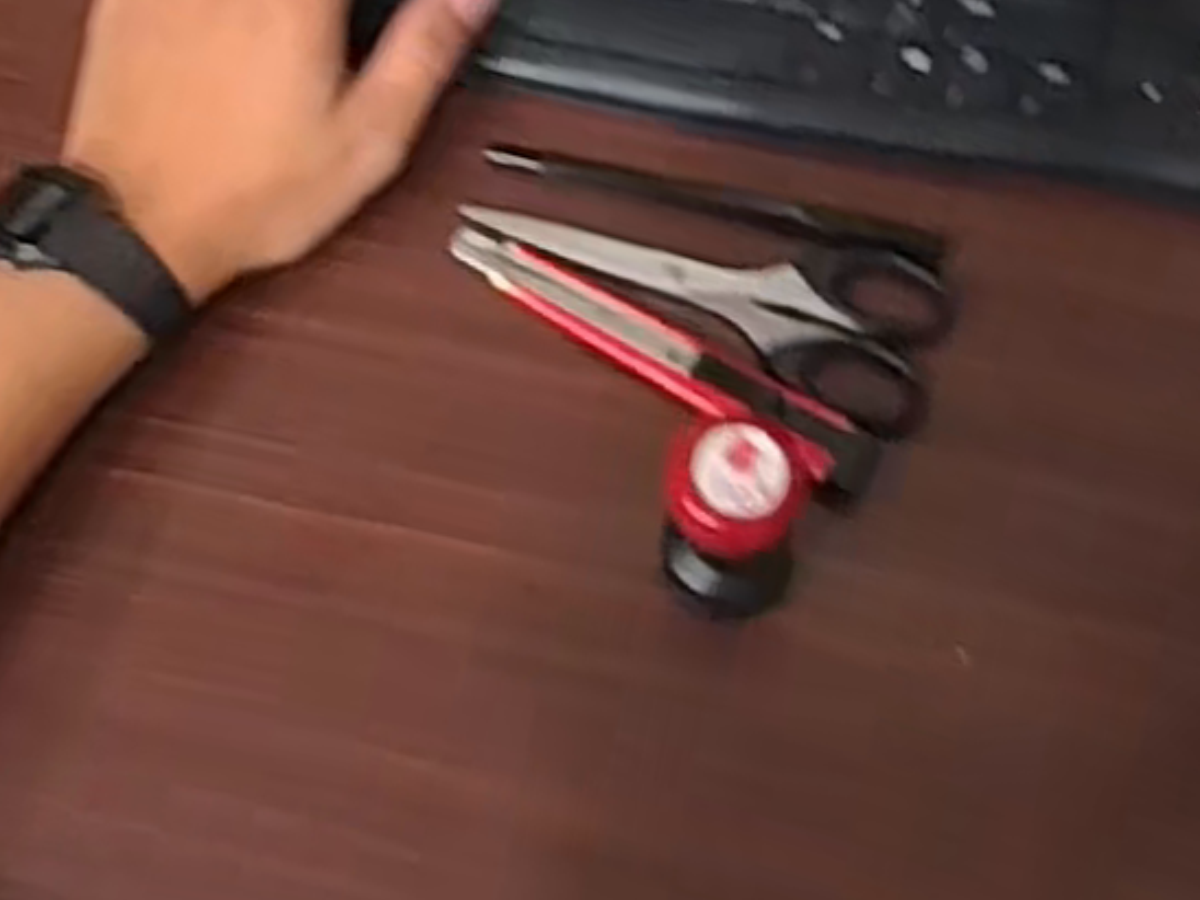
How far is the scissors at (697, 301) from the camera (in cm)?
49.2
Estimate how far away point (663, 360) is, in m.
0.473
